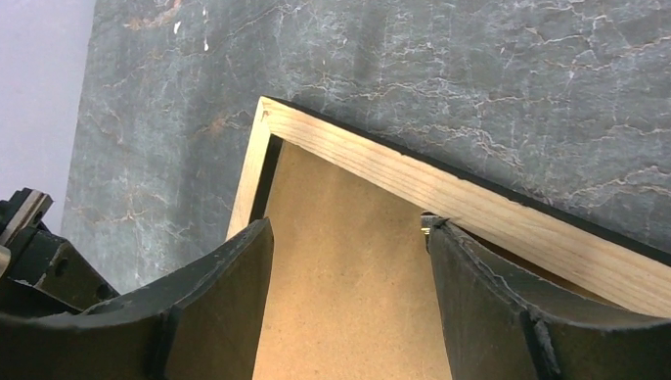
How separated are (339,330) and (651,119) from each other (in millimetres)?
141

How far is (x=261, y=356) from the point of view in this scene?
0.735ft

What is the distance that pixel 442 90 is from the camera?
165mm

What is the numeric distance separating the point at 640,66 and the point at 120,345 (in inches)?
5.73

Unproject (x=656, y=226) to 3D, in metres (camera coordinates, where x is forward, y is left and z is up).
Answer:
(0.117, -0.093, -0.011)

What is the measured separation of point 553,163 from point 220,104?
20.4 centimetres

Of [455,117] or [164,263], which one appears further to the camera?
[164,263]

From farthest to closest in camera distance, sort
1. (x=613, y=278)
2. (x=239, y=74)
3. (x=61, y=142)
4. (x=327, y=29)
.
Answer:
(x=61, y=142), (x=239, y=74), (x=327, y=29), (x=613, y=278)

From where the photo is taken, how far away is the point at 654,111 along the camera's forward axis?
117 mm

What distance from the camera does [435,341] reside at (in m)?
0.156

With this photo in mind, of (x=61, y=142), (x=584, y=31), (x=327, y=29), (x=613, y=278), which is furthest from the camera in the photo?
(x=61, y=142)

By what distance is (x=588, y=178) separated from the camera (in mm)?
129

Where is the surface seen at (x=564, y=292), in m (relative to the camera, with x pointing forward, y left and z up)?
(0.083, -0.046, -0.021)

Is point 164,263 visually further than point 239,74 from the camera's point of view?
Yes

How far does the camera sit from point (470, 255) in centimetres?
10.5

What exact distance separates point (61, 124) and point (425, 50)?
0.519 meters

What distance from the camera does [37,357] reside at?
0.046 meters

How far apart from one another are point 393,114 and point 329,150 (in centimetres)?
3.2

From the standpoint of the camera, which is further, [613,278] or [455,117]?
[455,117]

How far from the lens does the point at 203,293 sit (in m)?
0.084

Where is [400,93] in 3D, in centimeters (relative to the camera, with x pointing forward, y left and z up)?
(17.8, -2.8, 4.1)

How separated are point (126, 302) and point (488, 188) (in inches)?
4.14

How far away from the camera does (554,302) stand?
0.075 m
